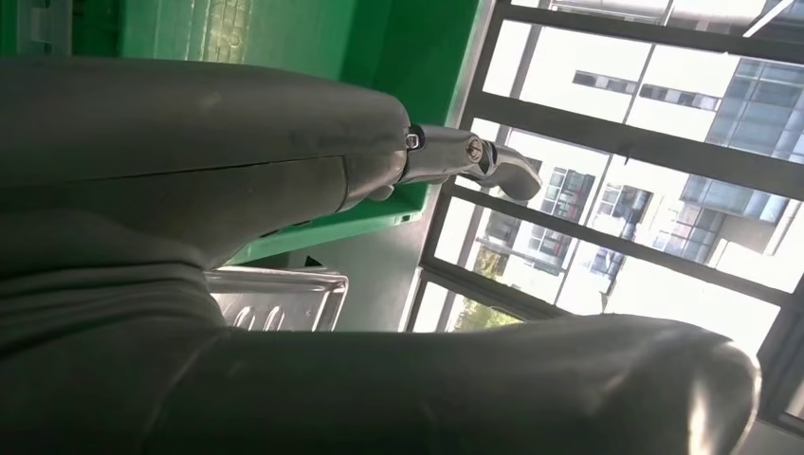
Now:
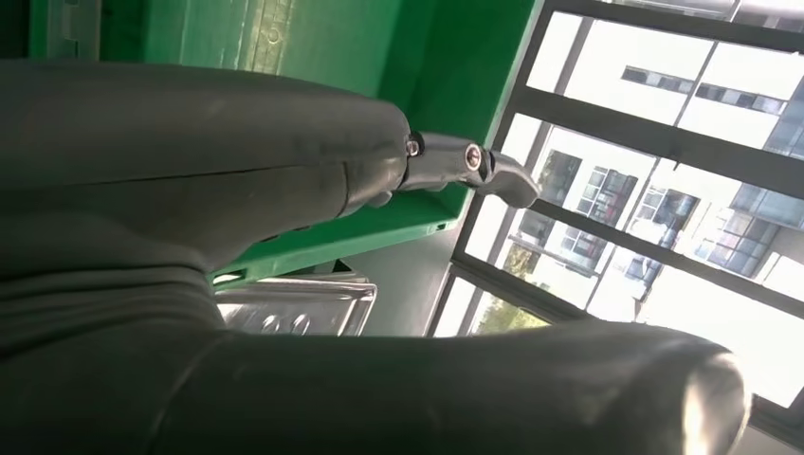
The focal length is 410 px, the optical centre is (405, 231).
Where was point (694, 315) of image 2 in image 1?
[656, 302]
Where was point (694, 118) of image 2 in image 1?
[640, 116]
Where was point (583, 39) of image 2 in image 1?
[533, 45]
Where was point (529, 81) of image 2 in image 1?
[485, 86]
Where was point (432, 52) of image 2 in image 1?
[388, 55]
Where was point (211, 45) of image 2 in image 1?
[175, 48]
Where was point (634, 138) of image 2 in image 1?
[589, 138]
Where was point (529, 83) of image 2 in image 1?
[485, 89]
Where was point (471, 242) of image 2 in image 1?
[440, 246]
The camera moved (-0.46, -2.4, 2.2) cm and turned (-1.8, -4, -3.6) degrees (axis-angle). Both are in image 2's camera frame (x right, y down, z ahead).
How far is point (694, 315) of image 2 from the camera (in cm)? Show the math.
In image 1: (656, 302)
Lens distortion: small
Without the rotation = (656, 302) rotated by (1.8, 4, 3.6) degrees = (691, 309)
Shift in y = 309 − 315 = -6 px, too small to triangulate
Depth ≈ 193.8 cm
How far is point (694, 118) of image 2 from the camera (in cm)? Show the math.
In image 1: (640, 116)
Lens distortion: small
Without the rotation = (640, 116) rotated by (1.8, 4, 3.6) degrees = (690, 113)
Shift in y = 113 − 118 = -5 px, too small to triangulate
Depth ≈ 194.9 cm
